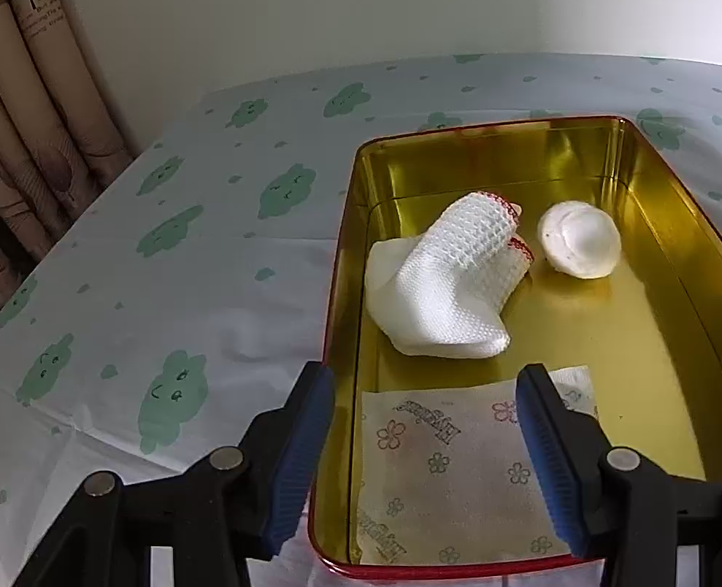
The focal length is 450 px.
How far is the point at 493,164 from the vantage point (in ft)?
0.889

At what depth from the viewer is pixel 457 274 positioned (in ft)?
0.617

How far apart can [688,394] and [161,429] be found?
256mm

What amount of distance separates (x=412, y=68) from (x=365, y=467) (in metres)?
0.425

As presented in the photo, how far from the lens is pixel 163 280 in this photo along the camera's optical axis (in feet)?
0.995

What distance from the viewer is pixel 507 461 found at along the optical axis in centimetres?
15.2

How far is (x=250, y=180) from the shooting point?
370 millimetres

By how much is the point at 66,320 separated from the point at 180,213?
0.135 meters

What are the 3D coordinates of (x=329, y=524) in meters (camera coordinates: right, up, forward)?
(-0.012, -0.077, 0.135)

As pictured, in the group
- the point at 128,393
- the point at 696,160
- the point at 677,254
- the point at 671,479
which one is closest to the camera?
the point at 671,479

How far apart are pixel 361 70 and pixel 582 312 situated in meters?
0.402

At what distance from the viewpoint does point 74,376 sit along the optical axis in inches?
9.95

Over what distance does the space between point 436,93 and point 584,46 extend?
184 millimetres

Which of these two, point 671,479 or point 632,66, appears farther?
point 632,66

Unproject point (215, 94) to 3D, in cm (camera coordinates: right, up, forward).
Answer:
(-21.1, 26.9, 56.1)

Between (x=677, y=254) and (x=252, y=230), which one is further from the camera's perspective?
(x=252, y=230)

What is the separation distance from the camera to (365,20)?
0.451 meters

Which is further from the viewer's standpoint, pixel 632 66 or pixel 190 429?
pixel 632 66

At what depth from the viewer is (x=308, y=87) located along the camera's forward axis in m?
0.485

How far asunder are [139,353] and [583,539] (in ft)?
0.861

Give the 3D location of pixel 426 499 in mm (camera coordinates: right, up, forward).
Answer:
(22, -77, 154)

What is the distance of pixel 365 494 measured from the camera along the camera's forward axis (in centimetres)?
16.5

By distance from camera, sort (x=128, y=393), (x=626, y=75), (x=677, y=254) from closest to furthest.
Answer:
(x=677, y=254) → (x=128, y=393) → (x=626, y=75)
